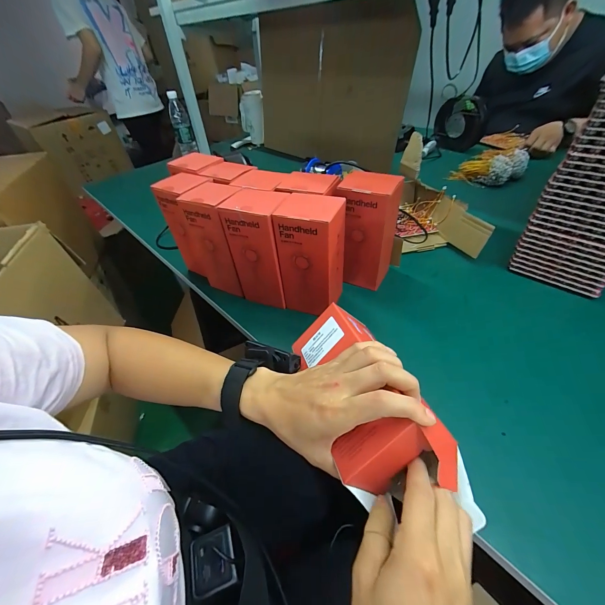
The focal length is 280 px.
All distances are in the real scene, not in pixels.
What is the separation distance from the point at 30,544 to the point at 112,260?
1.45m

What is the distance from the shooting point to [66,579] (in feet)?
0.49

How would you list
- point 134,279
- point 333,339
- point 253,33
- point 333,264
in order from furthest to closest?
point 134,279
point 253,33
point 333,264
point 333,339

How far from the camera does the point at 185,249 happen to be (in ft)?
1.78

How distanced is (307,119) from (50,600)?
4.212 feet

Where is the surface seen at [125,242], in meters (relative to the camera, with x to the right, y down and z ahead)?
(-0.841, -0.286, 1.321)

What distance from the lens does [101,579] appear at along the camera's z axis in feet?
0.52

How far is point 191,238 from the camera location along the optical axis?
49.7 cm

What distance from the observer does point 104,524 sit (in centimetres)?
16.9

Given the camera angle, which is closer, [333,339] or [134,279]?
[333,339]

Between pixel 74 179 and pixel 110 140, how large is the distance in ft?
1.04

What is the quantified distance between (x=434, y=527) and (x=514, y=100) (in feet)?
4.49

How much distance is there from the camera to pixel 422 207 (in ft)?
2.15

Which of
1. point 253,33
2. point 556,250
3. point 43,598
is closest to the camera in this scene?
point 43,598

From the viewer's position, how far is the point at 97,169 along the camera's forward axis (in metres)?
1.71

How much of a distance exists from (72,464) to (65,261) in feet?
2.75

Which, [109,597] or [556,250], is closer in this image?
[109,597]

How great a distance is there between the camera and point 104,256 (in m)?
1.31

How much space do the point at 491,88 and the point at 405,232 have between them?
891mm

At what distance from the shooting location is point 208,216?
16.74 inches

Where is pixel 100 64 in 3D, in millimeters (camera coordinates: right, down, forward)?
(-1062, -1250, 1460)

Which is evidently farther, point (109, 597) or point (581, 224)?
point (581, 224)

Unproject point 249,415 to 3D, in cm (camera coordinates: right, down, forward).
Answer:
(-5.1, 11.1, 27.1)
